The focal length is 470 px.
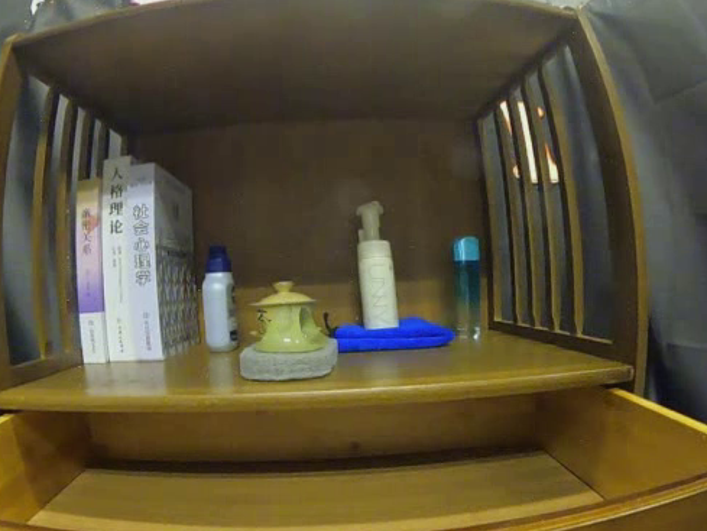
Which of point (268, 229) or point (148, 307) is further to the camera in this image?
point (268, 229)

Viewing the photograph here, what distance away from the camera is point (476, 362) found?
1.317ft

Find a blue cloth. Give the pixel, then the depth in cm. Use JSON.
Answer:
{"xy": [392, 337], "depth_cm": 51.1}

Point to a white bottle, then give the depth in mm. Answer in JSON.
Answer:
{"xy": [217, 300], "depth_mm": 530}

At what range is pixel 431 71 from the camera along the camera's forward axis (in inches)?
20.47

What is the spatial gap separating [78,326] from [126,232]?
13.3cm

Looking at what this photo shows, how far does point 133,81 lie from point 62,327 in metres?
0.331

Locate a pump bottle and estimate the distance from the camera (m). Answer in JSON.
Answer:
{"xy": [378, 269], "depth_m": 0.592}

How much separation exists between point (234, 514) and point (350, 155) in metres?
0.562

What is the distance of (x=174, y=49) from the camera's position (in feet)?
1.358

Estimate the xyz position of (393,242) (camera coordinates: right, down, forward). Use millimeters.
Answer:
(59, -40, 687)

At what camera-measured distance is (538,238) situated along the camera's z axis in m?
0.529

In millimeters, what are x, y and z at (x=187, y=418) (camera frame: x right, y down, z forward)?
(-155, 160, 400)

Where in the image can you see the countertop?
(187,376)

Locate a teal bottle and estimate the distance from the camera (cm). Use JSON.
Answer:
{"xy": [466, 285], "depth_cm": 59.8}

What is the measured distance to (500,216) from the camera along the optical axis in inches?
25.84

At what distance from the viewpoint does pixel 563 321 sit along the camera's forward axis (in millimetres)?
476

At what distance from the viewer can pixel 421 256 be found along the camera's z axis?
69.1 cm

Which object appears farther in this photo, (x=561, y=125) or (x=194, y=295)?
(x=194, y=295)

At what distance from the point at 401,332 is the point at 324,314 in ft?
0.476

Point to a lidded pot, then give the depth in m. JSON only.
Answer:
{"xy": [288, 332], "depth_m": 0.374}

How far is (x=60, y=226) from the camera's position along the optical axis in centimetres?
44.3
